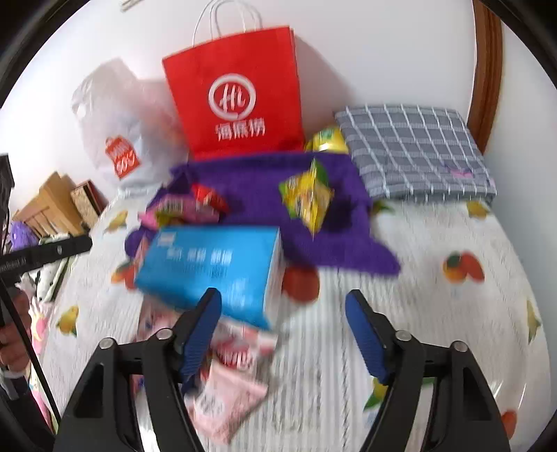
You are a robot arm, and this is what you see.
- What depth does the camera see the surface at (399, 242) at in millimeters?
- From the viewpoint of this photo, the surface at (399, 242) is 258 mm away.
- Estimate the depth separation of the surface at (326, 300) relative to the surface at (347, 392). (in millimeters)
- The distance from the camera to the surface at (326, 300) minus the distance to the surface at (347, 392) comes out to 68 mm.
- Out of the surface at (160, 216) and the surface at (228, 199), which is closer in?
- The surface at (160, 216) and the surface at (228, 199) differ in depth, and the closer of them is the surface at (160, 216).
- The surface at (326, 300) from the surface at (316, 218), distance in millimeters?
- The segment joining the surface at (326, 300) and the surface at (316, 218) has a length of 90 mm.
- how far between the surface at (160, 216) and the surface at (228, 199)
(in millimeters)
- The distance from the surface at (160, 216) to the surface at (228, 199) is 134 mm.
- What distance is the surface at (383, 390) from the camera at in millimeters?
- Judging by eye, the surface at (383, 390) is 145 mm from the camera.
